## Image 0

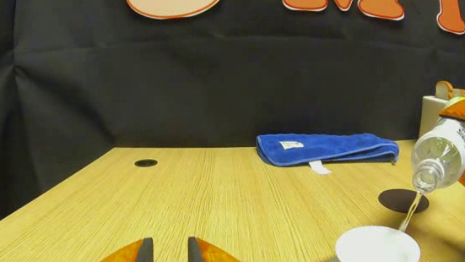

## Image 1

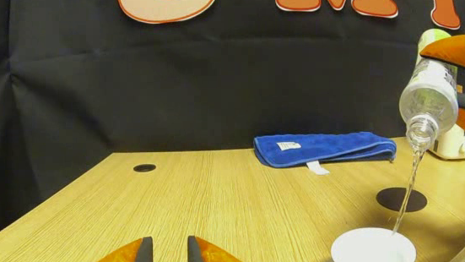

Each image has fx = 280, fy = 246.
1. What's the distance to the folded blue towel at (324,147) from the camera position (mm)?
668 mm from the camera.
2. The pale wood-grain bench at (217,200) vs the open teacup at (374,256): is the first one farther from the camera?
yes
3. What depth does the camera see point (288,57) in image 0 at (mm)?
About 662 mm from the camera.
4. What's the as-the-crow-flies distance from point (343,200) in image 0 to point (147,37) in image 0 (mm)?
About 625 mm apart.
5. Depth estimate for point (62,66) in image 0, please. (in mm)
Roughly 610 mm from the viewpoint.
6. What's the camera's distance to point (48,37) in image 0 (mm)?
The camera is 566 mm from point (48,37) in image 0.
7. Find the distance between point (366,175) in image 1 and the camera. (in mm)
Looks like 545 mm.
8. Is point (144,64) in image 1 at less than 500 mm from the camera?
no
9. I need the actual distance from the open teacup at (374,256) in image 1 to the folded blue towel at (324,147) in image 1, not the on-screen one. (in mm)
approx 477 mm
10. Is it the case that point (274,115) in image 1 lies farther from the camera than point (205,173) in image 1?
yes
